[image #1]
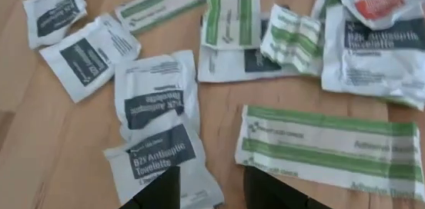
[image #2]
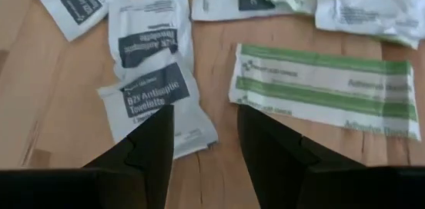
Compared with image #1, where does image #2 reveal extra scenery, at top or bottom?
Bottom
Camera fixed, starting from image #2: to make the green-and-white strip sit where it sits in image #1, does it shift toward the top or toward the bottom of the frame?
Toward the bottom
